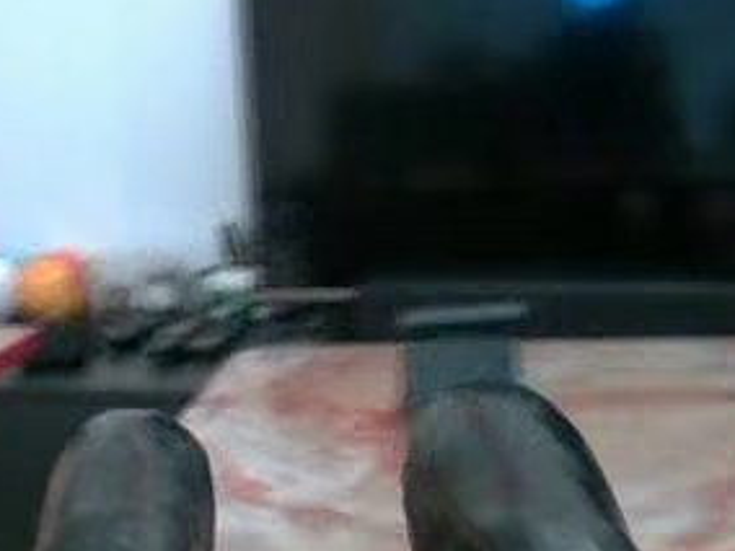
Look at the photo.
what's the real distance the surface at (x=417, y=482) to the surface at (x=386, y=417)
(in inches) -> 22.6 in
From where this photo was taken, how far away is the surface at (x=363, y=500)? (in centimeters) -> 53.8 cm
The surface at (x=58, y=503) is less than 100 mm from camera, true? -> Yes
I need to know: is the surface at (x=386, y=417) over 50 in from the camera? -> No
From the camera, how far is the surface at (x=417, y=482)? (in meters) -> 0.096 m
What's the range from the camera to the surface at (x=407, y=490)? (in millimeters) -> 99 mm
